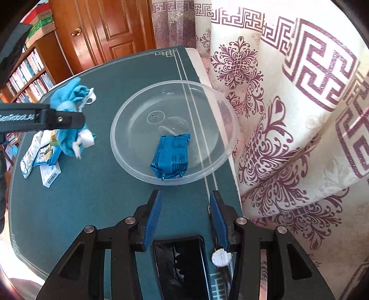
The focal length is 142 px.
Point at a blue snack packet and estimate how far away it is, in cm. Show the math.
Position in the image: (172, 155)
Edges: (154, 154), (188, 157)
Size in the image = √((188 − 154)² + (157 − 154)²) = 34 px
Real size ≈ 4.5 cm
Distance from the camera = focal length × real size / size in the image = 142 × 4.5 / 34 = 18.8 cm
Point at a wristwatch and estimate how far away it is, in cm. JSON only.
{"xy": [222, 258], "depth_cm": 16.1}
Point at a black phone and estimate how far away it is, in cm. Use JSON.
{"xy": [182, 265], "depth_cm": 15.7}
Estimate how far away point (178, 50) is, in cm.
42.0
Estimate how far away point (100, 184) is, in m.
0.22
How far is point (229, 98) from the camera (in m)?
0.35
